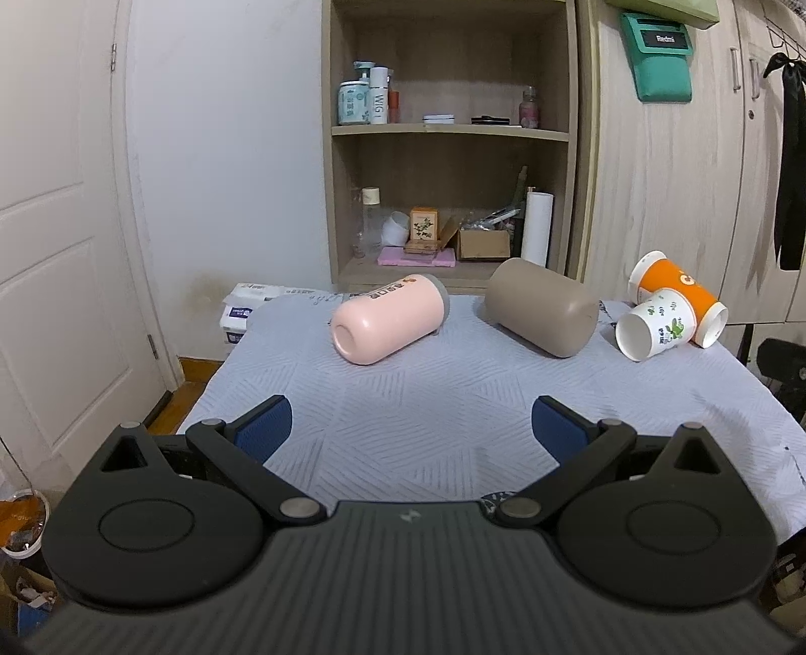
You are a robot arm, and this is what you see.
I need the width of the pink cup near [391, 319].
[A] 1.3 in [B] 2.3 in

B

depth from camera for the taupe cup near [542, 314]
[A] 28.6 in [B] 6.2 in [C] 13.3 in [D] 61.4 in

C

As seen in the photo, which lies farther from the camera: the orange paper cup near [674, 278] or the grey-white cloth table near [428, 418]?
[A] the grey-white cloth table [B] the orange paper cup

B

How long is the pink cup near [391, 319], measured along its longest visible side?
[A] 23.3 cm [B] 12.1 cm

B

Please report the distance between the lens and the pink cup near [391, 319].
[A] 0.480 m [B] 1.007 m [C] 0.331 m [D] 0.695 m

C

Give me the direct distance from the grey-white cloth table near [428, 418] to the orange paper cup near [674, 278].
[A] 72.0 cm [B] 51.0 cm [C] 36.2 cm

C

